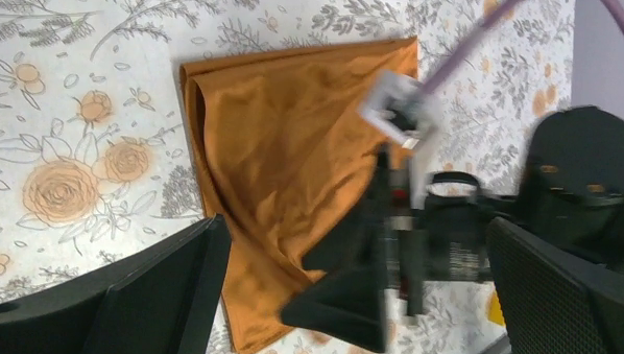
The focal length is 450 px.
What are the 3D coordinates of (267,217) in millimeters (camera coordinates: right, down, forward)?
(-35, 33, 377)

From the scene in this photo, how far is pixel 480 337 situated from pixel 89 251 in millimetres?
528

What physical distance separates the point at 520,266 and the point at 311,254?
0.841 ft

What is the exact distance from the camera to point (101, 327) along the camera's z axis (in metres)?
0.083

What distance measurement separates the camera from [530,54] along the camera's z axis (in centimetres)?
60.5

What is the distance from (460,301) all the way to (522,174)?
40.7cm

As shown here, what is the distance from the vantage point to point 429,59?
0.476 m

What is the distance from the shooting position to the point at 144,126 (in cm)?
31.5

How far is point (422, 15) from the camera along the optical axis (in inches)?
18.16

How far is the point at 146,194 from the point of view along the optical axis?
0.322m

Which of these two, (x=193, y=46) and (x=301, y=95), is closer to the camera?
(x=193, y=46)

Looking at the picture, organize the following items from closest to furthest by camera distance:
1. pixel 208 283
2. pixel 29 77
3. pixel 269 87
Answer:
1. pixel 208 283
2. pixel 29 77
3. pixel 269 87

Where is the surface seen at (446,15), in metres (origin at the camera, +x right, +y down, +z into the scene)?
(0.150, -0.181, 0.484)

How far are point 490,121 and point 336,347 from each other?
13.33 inches

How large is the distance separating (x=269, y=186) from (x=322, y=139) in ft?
0.216

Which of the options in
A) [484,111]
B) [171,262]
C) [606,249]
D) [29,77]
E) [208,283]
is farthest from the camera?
[484,111]

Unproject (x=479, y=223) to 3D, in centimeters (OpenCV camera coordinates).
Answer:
(10.3, 2.9, 26.5)

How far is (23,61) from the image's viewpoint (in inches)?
10.67

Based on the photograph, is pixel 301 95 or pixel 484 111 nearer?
pixel 301 95

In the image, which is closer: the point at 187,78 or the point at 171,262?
the point at 171,262

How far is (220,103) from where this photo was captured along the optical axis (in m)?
0.340

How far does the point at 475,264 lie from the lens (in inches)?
10.44

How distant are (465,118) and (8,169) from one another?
1.469 ft
